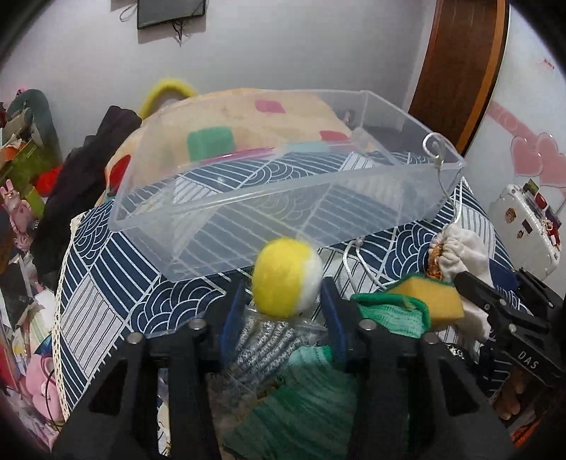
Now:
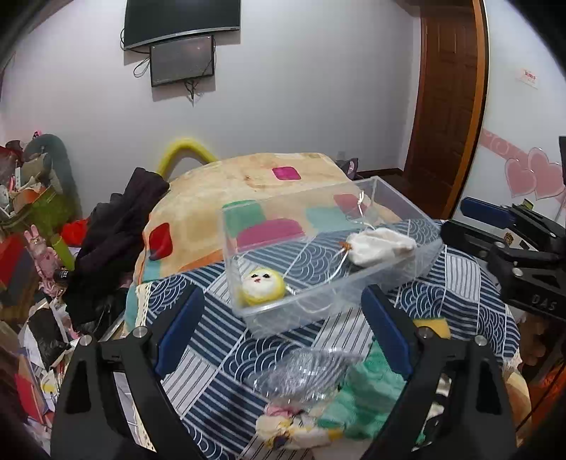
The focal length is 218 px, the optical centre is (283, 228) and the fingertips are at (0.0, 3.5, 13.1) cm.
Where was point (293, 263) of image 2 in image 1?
[244, 181]
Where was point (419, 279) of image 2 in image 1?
[422, 224]
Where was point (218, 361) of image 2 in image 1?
[125, 310]
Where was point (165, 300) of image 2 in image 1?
[88, 229]
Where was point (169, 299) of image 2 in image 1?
[91, 228]
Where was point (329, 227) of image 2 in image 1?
[305, 149]
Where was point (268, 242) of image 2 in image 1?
[222, 159]
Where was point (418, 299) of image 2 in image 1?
[420, 251]
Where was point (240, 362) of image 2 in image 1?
[149, 315]
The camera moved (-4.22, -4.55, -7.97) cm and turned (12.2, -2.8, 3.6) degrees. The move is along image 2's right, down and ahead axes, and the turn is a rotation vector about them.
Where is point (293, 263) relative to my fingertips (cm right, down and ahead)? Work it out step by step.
Match in image 1: (244, 181)
Lens distortion: small
Without the rotation = (244, 181) rotated by (-12.2, 2.8, -3.6) degrees = (254, 230)
Parallax in x = 254 - 293 = -39 px
Pixels from centre = 254 - 283 = -29 px
Depth = (focal length × move right - pixels from centre × move ahead) / parallax = (218 × (-4.22) - (-29) × (-7.97)) / (-39) = (-919.96 - 231.13) / (-39) = -1151.09 / (-39) = 29.5 cm
Right of the camera = (x - centre x) × depth / focal length = (293 - 283) × 29.5 / 218 = 1.4 cm
Down from the camera = (y - centre y) × depth / focal length = (263 - 228) × 29.5 / 218 = 4.7 cm
Offset = (right, down, depth) - fingertips = (1.4, 4.7, 29.5) - (0.0, 3.5, 13.1) = (1.4, 1.2, 16.4) cm
Between the fingers? no
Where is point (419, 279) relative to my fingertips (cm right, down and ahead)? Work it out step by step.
Match in image 1: (422, 224)
Lens distortion: too large to triangulate
Depth ≈ 25.5 cm
Right of the camera ≈ 19.0 cm
Down from the camera ≈ 7.1 cm
Offset = (right, down, depth) - fingertips = (19.0, 7.1, 25.5) - (0.0, 3.5, 13.1) = (19.0, 3.6, 12.4) cm
Between the fingers? no
